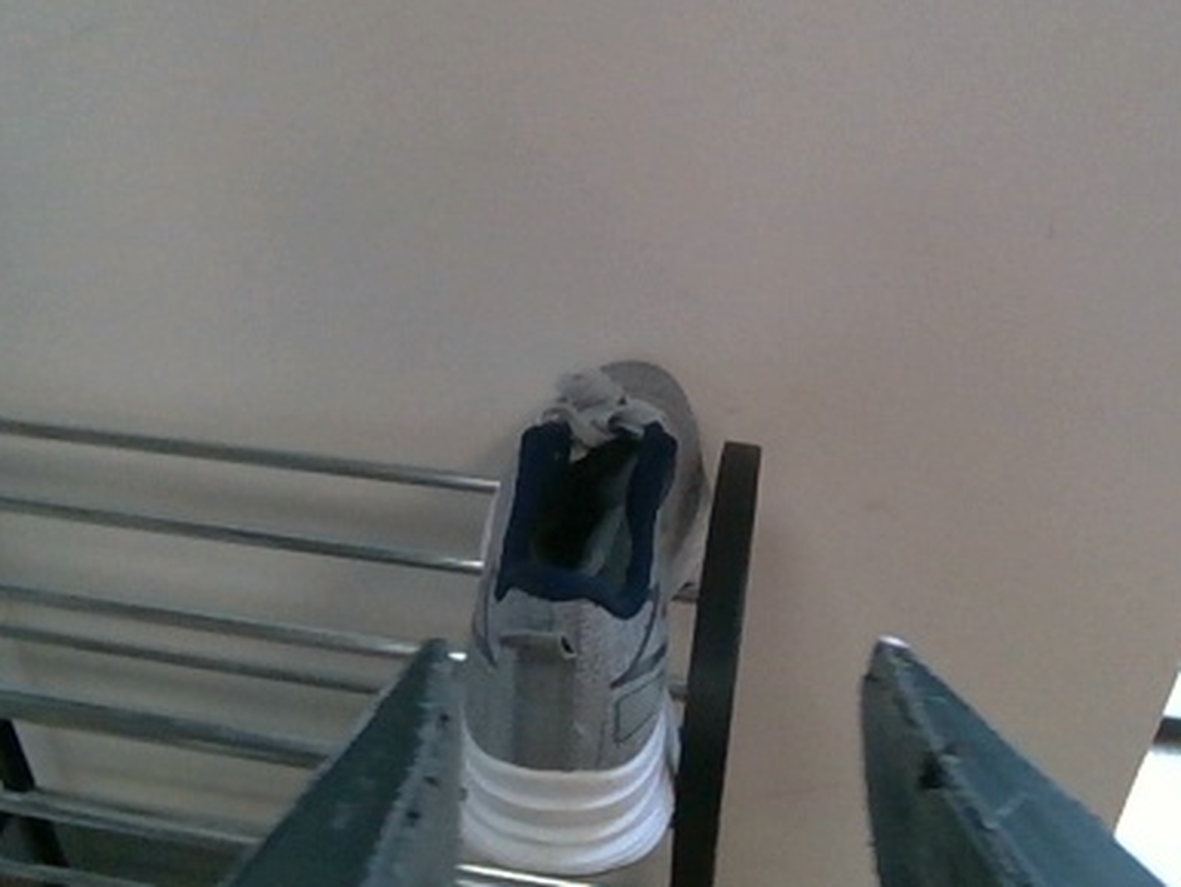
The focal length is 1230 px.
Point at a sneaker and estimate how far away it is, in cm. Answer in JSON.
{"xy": [593, 532], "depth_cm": 46.3}
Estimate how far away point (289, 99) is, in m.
0.560
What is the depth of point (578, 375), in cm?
60.1
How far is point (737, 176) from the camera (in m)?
0.544
